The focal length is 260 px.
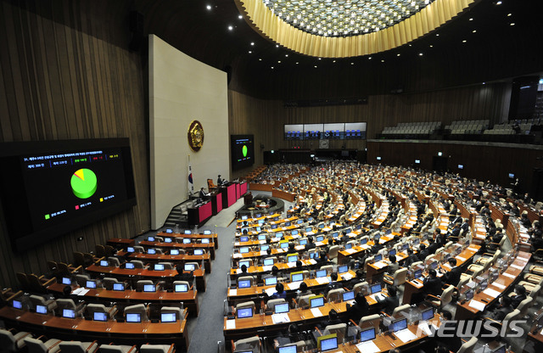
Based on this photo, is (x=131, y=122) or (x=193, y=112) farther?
(x=193, y=112)

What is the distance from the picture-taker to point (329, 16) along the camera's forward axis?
21.7 meters

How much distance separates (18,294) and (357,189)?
63.3ft

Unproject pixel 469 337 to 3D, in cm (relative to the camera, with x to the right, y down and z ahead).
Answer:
(412, 334, 547)

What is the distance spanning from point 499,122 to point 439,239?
21.8m

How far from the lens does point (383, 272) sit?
845 centimetres

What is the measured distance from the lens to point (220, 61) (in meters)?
22.1

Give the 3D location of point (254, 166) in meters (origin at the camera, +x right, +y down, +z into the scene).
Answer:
(-2.14, -1.20, 32.44)

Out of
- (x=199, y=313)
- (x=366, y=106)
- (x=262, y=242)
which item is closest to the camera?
(x=199, y=313)

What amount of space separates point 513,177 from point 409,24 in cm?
1374

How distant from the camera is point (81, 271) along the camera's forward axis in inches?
390

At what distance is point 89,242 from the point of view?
37.5 ft

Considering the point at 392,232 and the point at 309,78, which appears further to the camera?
the point at 309,78

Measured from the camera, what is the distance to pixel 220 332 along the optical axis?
6.84 metres

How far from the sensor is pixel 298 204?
17.9 m

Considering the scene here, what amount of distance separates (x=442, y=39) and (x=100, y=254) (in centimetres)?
2686

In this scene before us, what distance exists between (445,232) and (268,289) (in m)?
8.03

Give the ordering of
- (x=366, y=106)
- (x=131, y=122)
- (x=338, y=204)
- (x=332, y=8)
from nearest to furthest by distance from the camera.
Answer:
(x=131, y=122) → (x=338, y=204) → (x=332, y=8) → (x=366, y=106)

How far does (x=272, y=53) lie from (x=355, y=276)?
22.8 meters

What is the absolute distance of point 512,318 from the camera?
17.4 feet

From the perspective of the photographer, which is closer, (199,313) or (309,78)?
(199,313)

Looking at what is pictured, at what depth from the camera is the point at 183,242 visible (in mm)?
11555

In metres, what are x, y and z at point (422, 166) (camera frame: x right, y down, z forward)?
(15.74, -1.02, 27.52)
